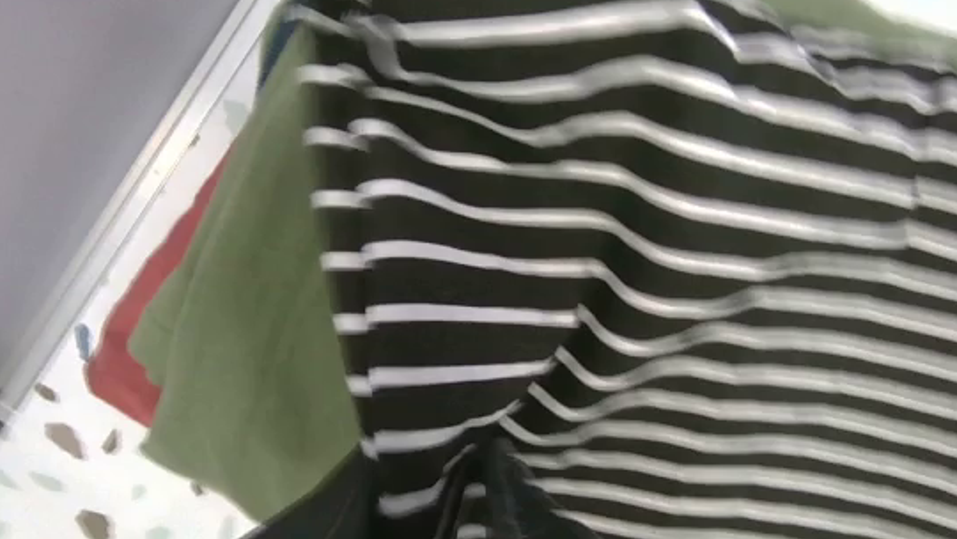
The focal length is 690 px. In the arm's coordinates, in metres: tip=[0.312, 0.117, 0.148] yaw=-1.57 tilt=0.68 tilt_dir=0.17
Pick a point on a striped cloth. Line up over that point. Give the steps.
Striped cloth: at (674, 240)
Going straight down, the gripper lands at: (437, 447)
Gap right in the picture ≈ 0.052 m
Gap up in the picture ≈ 0.044 m
Picture right, in the arm's axes = (cos(yaw), sin(yaw)) = (cos(-1.57), sin(-1.57)) = (0.001, -1.000)
Picture up, in the arm's axes = (-sin(yaw), cos(yaw)) = (1.000, 0.001)
Move = gap right × picture right + gap up × picture up = 0.052 × (0.001, -1.000) + 0.044 × (1.000, 0.001) = (0.044, -0.052) m
Goal = tip + move = (0.312, 0.117) + (0.044, -0.052) = (0.356, 0.065) m
Distance to move = √(0.044² + (-0.052)²) = 0.068 m
Lined up already (within 0.02 m)? 0.068 ≥ 0.02, so no
